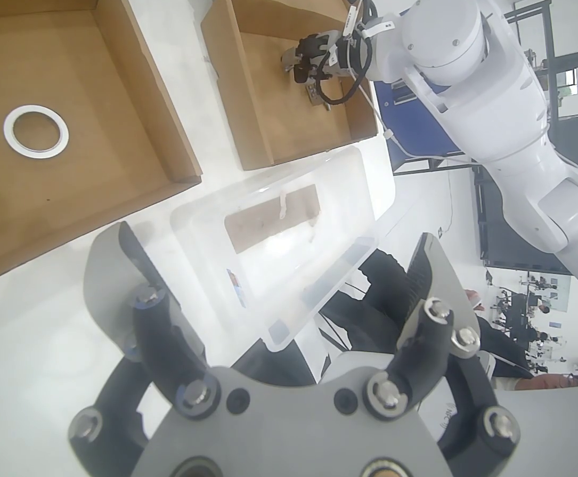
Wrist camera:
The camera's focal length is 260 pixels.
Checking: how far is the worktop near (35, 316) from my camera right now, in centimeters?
24.4 centimeters
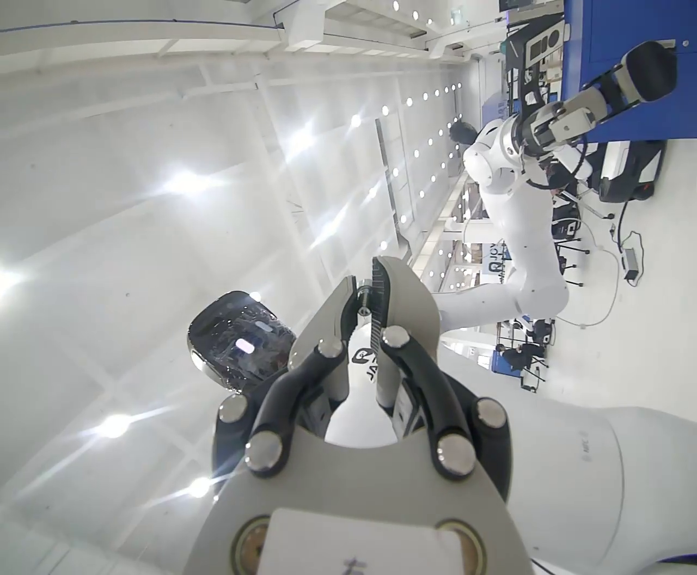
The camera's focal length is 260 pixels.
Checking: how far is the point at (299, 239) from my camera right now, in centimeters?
452.5 centimeters
